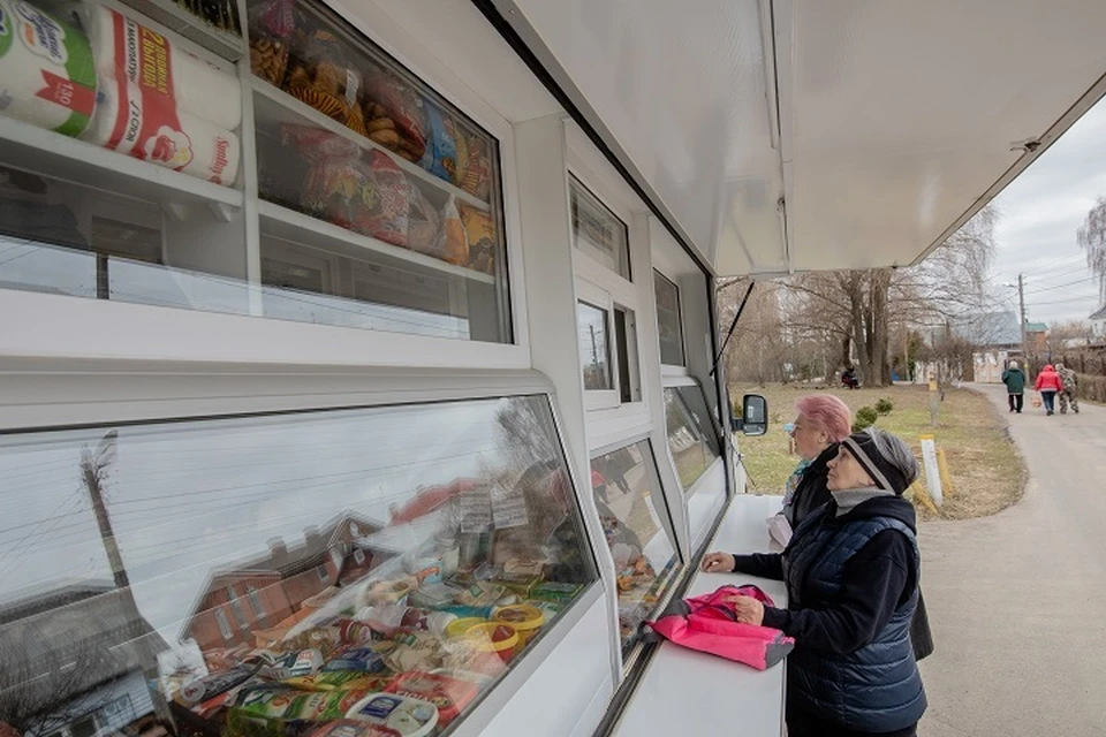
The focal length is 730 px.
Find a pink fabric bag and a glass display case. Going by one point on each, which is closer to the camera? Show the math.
Pink fabric bag: at (721, 629), depth ≈ 186.6 cm
Glass display case: at (635, 534), depth ≈ 229.5 cm
Depths: 186.6 < 229.5
Closer: pink fabric bag
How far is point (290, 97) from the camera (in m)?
1.253
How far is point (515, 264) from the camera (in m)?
1.773
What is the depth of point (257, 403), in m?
0.993
